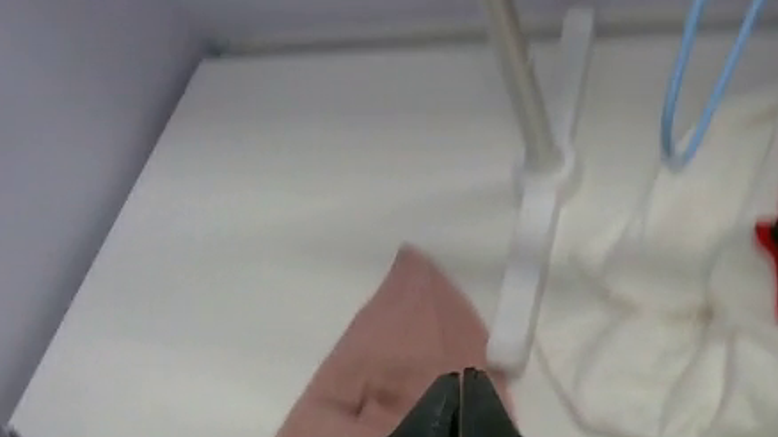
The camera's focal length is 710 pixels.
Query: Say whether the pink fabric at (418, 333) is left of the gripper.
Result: yes
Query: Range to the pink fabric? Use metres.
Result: 0.565
